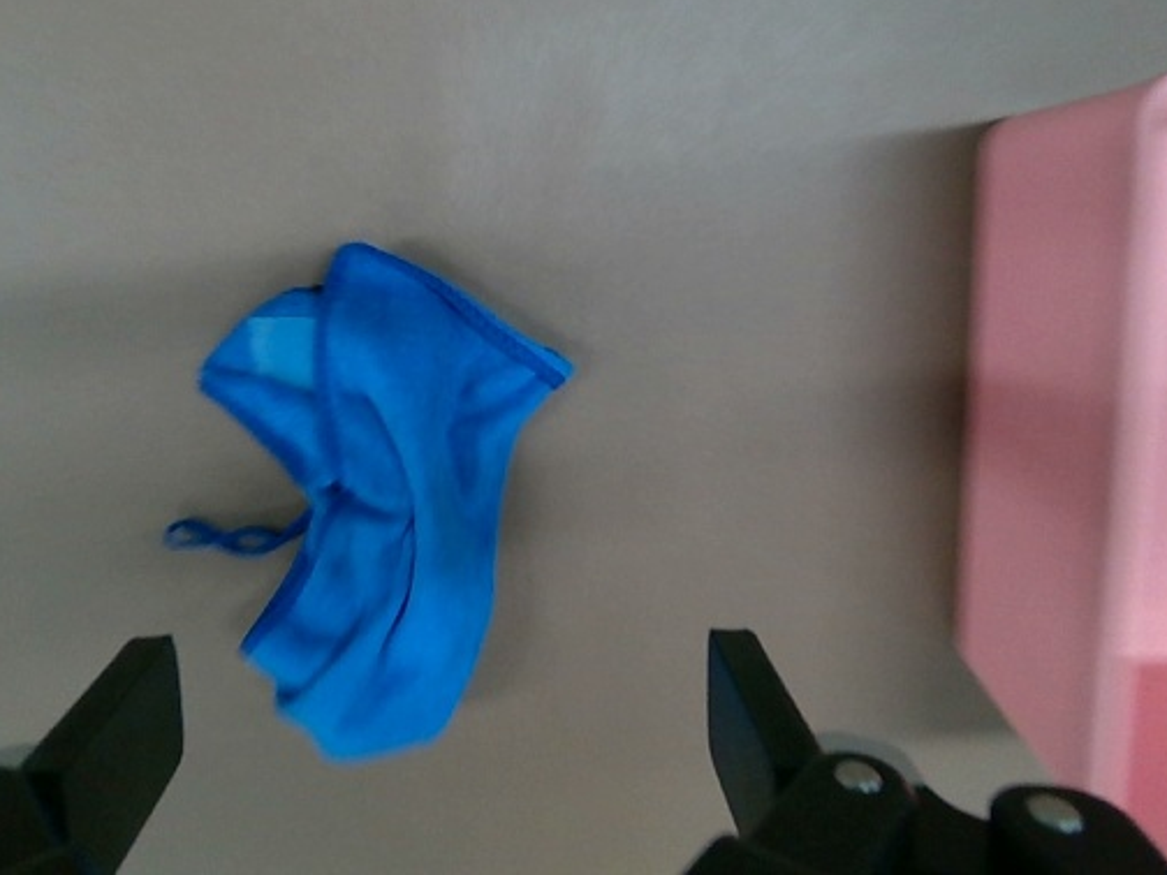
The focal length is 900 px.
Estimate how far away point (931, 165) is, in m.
0.321
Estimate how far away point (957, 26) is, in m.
0.313
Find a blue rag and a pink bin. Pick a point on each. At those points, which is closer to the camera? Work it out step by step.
Blue rag: at (392, 394), depth ≈ 30.0 cm
Pink bin: at (1103, 445), depth ≈ 25.6 cm
Depths: 25.6 < 30.0
Closer: pink bin
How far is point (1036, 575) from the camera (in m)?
0.293
